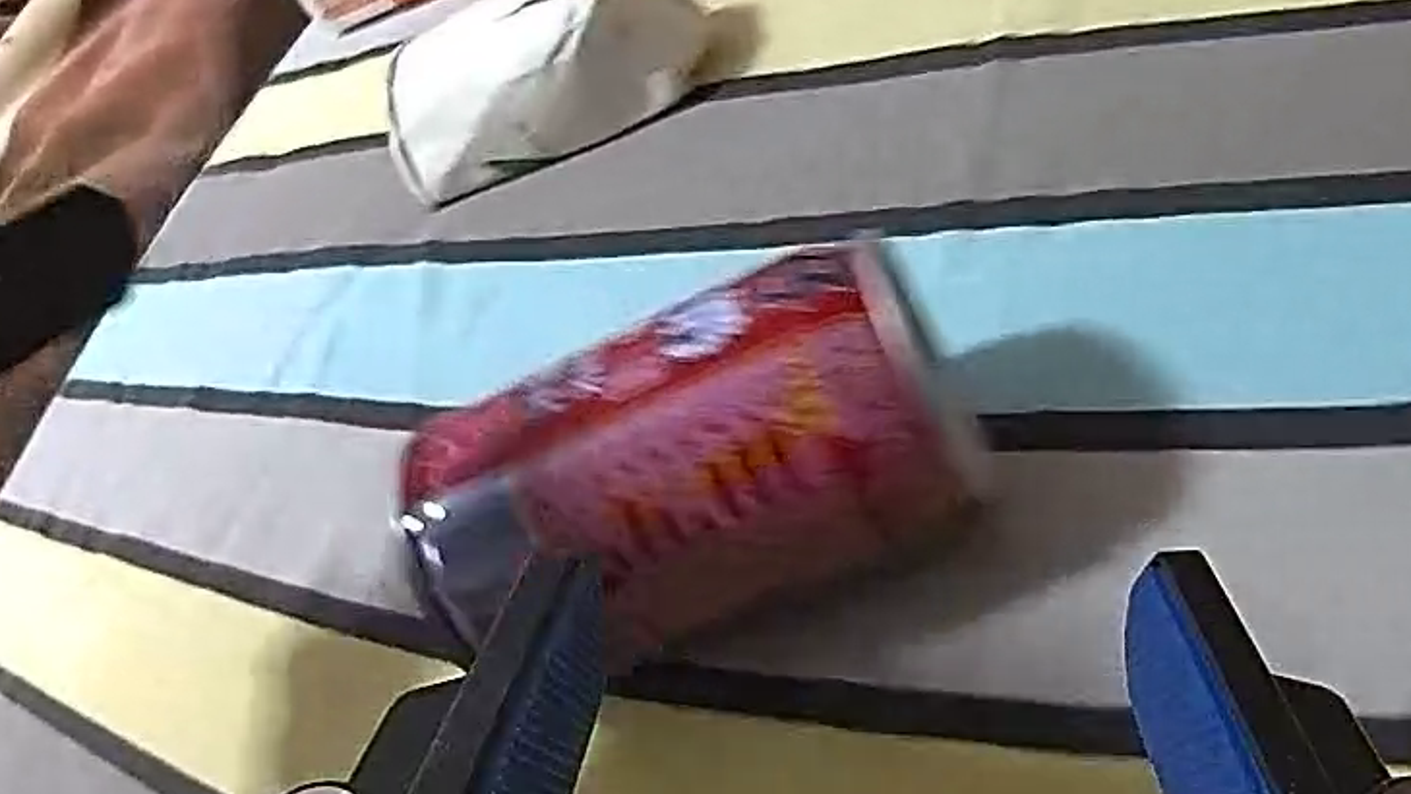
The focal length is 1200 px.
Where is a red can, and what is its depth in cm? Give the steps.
Pixel: (767, 440)
Opposite edges: (620, 336), (746, 608)
Apparent size = √((746 − 620)² + (608 − 336)²) = 300 px
True size ≈ 4.4 cm
Distance = focal length × true size ÷ apparent size = 1200 × 4.4 ÷ 300 = 17.6 cm
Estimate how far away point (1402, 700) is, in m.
0.141
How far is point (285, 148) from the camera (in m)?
0.382
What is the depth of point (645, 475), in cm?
16.4
